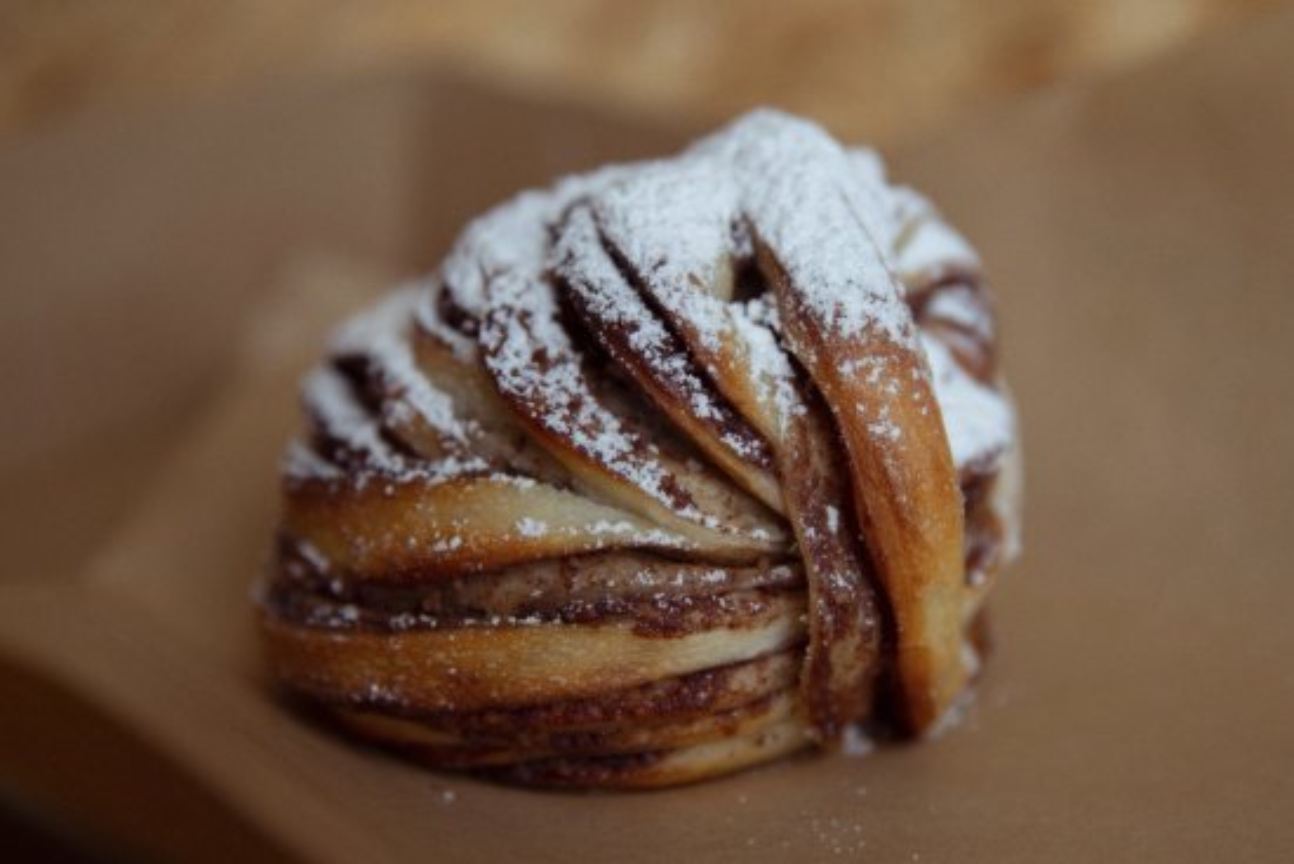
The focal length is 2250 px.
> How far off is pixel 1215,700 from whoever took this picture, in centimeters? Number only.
31.6
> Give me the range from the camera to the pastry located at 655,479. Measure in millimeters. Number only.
279
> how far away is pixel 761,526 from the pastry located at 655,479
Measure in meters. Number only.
0.015
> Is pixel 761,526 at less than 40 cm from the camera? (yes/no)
yes
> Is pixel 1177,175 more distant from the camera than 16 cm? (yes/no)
yes
